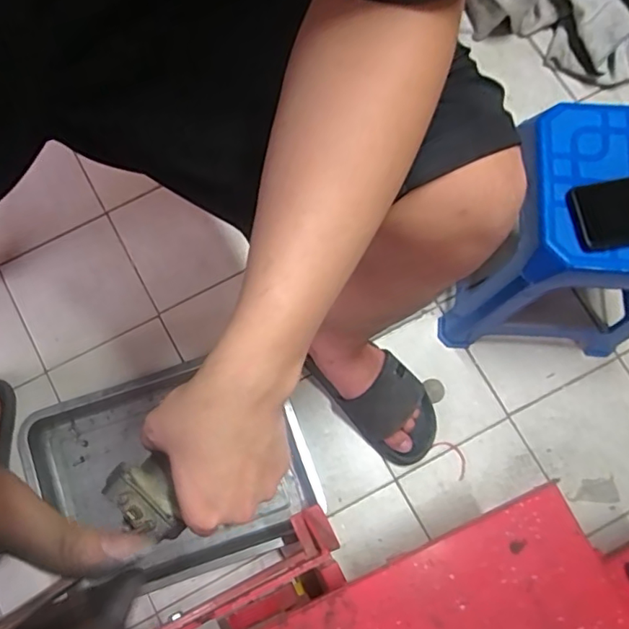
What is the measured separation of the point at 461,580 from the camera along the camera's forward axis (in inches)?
23.93

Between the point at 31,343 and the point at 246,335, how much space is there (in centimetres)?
67.2

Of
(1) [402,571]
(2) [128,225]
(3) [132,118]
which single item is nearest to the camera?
(3) [132,118]

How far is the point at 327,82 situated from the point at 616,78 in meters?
0.989

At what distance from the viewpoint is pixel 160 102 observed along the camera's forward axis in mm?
399

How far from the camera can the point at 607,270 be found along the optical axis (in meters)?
0.716

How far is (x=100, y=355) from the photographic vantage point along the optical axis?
0.808 metres

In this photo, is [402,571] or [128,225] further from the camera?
[128,225]

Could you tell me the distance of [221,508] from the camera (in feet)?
0.999

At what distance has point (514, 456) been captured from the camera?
0.851 metres

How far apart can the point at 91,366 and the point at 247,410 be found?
0.599m

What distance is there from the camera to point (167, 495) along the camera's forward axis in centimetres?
32.9

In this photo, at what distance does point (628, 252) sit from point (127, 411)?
674 mm

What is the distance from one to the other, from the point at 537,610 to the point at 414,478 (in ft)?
0.798

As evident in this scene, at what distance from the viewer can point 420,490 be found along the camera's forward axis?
0.813 m

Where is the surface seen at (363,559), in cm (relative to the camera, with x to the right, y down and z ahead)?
(7.1, 36.8, 78.1)

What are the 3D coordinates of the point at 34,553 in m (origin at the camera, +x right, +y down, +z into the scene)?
(-0.099, 0.085, 0.168)

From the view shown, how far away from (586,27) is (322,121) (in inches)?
38.06

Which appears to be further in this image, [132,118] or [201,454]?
[132,118]

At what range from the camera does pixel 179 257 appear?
0.877 meters

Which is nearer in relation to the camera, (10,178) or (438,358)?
(10,178)

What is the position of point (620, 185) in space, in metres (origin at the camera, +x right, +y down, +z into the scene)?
(0.349, -0.144, 0.711)

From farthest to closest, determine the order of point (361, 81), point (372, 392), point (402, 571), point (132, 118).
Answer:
point (372, 392) > point (402, 571) > point (132, 118) > point (361, 81)
